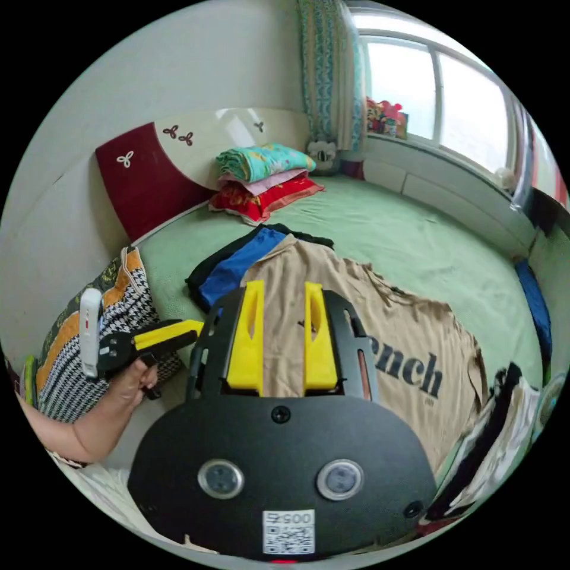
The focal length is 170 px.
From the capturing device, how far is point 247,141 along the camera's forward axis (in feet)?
2.49

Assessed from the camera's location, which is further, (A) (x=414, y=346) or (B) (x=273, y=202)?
(B) (x=273, y=202)

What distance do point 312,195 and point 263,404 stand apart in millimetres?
1039

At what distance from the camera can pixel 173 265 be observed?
1.681 feet

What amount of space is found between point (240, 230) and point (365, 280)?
19.98 inches

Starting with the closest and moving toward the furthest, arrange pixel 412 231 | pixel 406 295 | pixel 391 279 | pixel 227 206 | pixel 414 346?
pixel 414 346 → pixel 406 295 → pixel 391 279 → pixel 412 231 → pixel 227 206

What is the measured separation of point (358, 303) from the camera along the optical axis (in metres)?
0.38

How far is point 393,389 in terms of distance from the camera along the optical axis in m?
0.25

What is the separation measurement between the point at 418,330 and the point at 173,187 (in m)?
1.10

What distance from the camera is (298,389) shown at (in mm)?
274

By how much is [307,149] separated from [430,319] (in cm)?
145.0

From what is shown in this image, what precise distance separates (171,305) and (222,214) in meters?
0.55

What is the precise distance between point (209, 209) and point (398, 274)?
3.025 feet

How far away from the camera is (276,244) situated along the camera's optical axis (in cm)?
45.5

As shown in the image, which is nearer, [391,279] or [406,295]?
[406,295]

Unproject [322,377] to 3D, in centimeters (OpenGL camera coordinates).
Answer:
(1.5, -3.7, -6.2)

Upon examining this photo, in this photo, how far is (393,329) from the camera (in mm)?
332

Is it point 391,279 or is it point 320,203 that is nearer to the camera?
point 391,279

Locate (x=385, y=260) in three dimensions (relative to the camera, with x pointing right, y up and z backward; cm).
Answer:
(32.2, 8.8, -48.1)

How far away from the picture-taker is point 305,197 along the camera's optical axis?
87.1 centimetres

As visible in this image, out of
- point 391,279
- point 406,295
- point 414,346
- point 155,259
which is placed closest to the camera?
point 414,346

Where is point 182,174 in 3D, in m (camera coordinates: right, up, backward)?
(-0.521, 0.563, -0.615)

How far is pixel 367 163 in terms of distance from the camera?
1.05 meters
